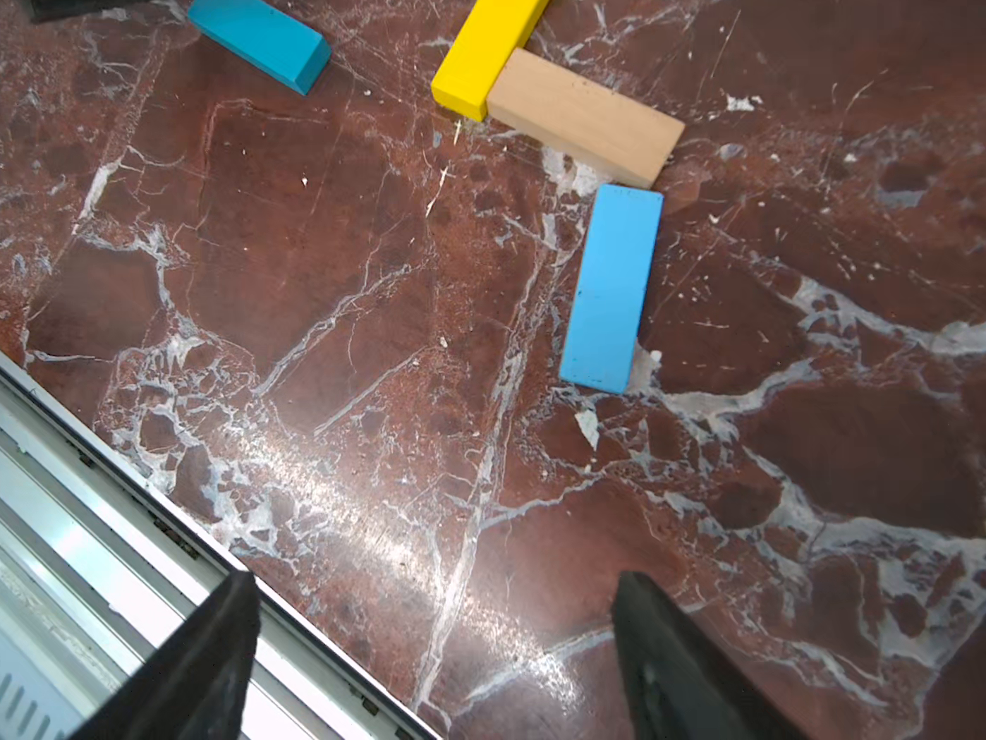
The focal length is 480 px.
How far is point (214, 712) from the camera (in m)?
0.080
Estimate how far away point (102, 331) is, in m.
0.285
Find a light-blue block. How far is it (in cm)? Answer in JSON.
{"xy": [281, 44], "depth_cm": 26.9}
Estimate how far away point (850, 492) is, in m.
0.197
